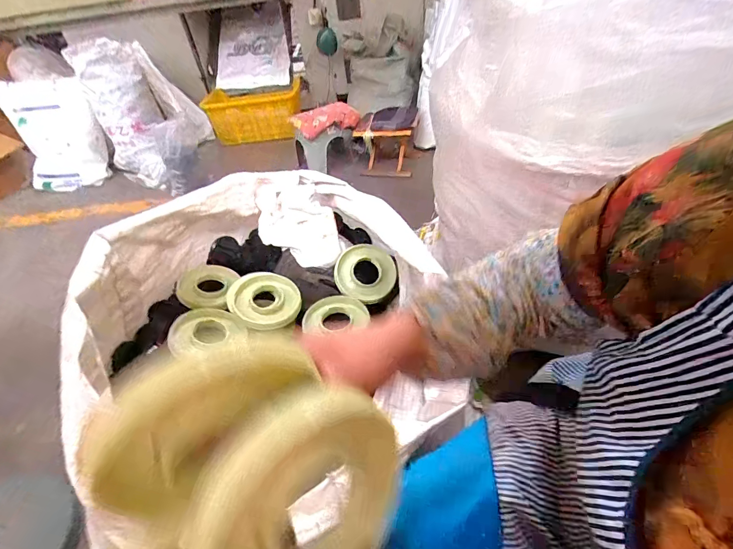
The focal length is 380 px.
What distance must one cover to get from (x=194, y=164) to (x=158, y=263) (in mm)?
1829

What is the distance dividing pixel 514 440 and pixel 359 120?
7.484 feet

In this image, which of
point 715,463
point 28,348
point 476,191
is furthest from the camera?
point 28,348

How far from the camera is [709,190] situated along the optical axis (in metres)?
0.194

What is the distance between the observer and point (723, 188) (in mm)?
188

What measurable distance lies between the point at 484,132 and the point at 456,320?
1.411 feet

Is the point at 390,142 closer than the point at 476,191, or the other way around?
the point at 476,191

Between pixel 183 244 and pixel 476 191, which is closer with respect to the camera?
pixel 476 191

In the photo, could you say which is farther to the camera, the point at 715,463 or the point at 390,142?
the point at 390,142

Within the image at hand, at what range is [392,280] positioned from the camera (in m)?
0.829

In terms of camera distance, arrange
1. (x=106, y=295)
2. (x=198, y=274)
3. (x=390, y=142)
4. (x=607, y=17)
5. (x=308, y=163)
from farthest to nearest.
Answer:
(x=308, y=163) > (x=390, y=142) > (x=198, y=274) > (x=106, y=295) > (x=607, y=17)

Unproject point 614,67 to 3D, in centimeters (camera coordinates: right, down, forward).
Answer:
(30.0, -25.0, 45.8)

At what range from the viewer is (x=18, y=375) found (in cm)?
139.4

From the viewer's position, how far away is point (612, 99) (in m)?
0.483

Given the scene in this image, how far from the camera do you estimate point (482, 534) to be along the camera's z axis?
0.368m

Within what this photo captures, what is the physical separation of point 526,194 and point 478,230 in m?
0.176

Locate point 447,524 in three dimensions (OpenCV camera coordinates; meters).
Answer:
(0.080, 0.248, 0.376)

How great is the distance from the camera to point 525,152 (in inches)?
23.20

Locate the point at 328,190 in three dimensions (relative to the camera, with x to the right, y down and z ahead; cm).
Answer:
(-9.1, -19.9, 89.8)

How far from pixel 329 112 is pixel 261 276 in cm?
185.3

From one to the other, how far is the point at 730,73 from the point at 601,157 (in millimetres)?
153

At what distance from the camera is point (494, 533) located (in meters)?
0.368

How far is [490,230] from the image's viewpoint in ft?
2.479
